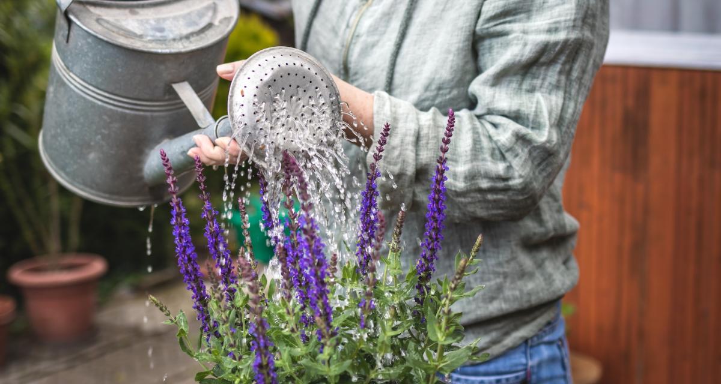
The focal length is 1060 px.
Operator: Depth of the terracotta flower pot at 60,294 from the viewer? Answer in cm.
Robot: 308
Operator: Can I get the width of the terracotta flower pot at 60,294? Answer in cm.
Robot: 26
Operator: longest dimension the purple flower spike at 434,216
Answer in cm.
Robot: 18
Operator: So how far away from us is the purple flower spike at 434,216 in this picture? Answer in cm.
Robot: 95
